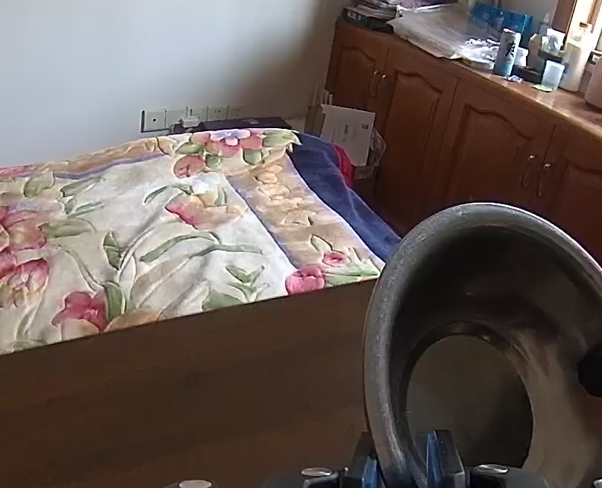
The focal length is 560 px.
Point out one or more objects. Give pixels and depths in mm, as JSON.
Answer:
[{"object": "floral bed", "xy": [54, 241], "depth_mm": 986}, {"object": "brown table", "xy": [69, 434], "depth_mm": 316}]

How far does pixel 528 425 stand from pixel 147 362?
26.8 cm

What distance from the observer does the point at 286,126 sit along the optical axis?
222.5cm

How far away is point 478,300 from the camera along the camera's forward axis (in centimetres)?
20.7

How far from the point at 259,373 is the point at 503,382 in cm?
21.0

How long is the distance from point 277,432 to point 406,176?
1.658 m

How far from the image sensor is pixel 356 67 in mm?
2085

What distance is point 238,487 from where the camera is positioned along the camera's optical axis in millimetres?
300

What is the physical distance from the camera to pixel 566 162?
1308 mm

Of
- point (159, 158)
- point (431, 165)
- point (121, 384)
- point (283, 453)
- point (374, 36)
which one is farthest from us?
point (374, 36)

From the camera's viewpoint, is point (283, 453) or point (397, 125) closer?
point (283, 453)

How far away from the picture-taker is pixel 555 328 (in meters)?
0.205

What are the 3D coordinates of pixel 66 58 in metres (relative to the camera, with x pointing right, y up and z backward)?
(-0.848, 0.668, -1.786)

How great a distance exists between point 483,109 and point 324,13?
0.918 m

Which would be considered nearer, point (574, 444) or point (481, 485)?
point (481, 485)

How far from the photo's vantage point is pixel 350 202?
1251 mm

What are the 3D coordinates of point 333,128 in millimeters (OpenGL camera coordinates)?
(115, 441, -2106)

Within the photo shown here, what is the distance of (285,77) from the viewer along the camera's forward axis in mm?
2216
